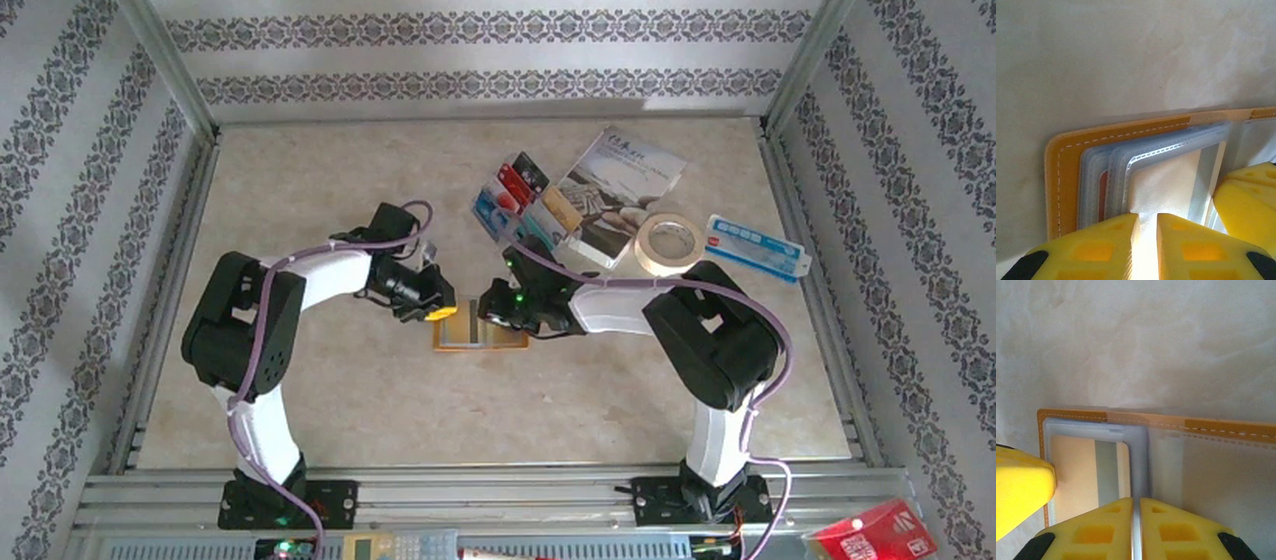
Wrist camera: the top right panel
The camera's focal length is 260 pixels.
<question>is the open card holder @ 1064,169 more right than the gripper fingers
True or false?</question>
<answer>false</answer>
